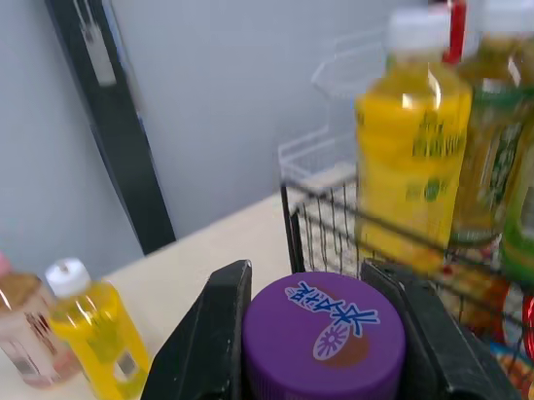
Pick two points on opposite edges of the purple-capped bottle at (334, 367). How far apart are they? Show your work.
Physical size ≈ 2.6 cm
Edge pixels: (245, 367), (401, 367)
Apparent size = 401 - 245 = 156 px
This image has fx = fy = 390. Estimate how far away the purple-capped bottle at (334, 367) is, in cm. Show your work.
Depth = focal length · physical size / apparent size = 390 · 2.6 / 156 = 6.5 cm
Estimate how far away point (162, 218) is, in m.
0.738
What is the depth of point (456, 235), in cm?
26.9
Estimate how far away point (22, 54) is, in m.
0.516
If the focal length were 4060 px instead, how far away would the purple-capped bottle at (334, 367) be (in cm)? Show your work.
Depth = focal length · physical size / apparent size = 4060 · 2.6 / 156 = 67.7 cm
